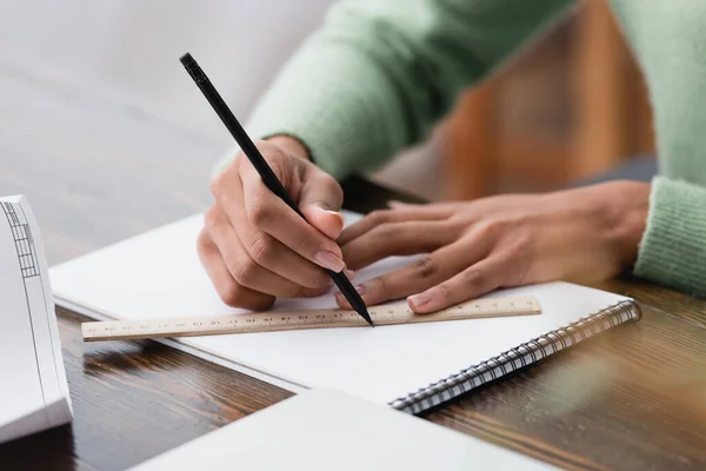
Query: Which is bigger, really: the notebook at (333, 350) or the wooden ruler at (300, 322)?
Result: the notebook
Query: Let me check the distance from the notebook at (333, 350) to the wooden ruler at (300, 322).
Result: 34 mm
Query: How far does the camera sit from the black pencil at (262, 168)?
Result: 699 mm
